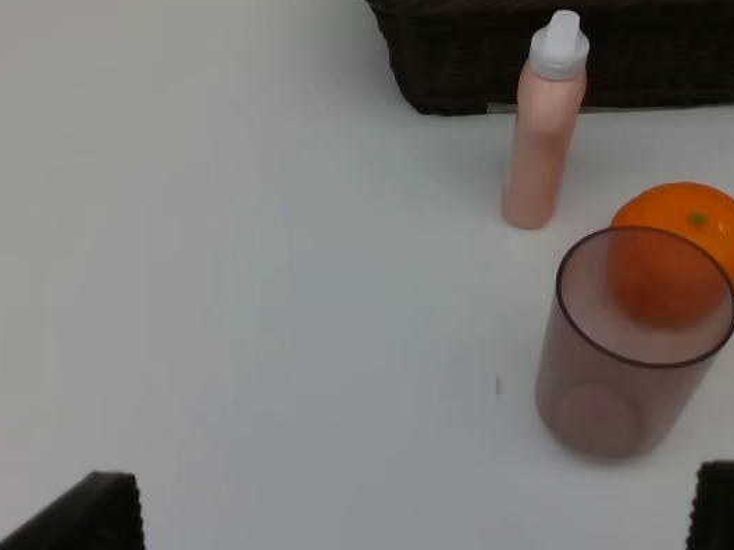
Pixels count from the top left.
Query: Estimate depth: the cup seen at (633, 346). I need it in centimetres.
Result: 38.2 cm.
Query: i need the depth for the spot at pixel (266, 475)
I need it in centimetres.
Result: 40.0 cm.
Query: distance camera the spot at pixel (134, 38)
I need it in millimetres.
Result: 586 mm.
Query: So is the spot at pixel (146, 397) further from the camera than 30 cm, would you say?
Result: Yep.
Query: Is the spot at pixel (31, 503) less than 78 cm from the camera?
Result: Yep.
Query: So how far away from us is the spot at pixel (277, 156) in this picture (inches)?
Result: 20.5 in.
